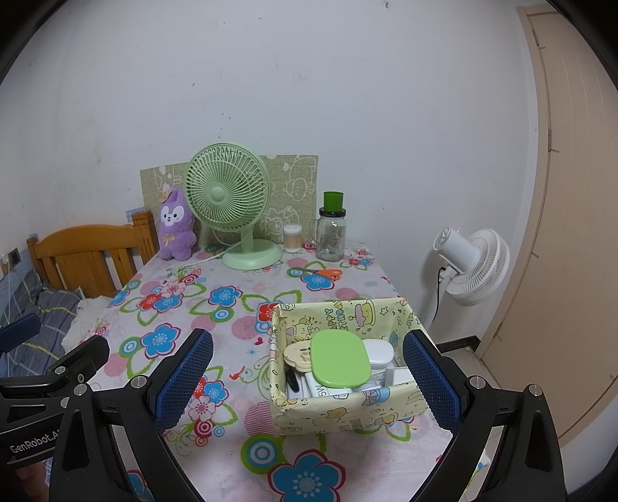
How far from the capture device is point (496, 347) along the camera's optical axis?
98.2 centimetres

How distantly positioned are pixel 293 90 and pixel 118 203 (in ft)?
2.351

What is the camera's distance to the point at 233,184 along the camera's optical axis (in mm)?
467

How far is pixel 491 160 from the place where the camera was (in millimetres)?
687

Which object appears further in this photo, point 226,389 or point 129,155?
point 129,155

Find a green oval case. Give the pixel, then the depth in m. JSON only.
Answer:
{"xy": [340, 363], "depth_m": 0.265}

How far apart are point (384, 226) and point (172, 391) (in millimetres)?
810

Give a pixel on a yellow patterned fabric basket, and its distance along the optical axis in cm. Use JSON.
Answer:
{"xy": [340, 419], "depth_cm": 21.0}

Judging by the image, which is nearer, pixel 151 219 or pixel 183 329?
pixel 183 329

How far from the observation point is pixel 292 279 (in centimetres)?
57.6

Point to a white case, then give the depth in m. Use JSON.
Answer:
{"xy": [381, 351], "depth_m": 0.294}

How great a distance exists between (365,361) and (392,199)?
2.046 ft

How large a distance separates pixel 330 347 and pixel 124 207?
0.845 m

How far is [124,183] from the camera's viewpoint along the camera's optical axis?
618mm

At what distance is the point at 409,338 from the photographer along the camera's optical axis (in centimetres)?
10.4

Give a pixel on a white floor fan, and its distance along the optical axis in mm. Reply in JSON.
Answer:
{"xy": [471, 267], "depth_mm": 656}

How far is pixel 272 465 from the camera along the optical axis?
0.659 feet

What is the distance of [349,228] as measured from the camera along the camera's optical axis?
78.3 centimetres

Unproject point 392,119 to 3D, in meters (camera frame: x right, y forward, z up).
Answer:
(0.272, 0.621, 0.465)

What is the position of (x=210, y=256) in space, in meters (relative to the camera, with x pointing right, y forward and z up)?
(-0.295, 0.682, 0.026)

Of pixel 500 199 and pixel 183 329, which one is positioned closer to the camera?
pixel 183 329
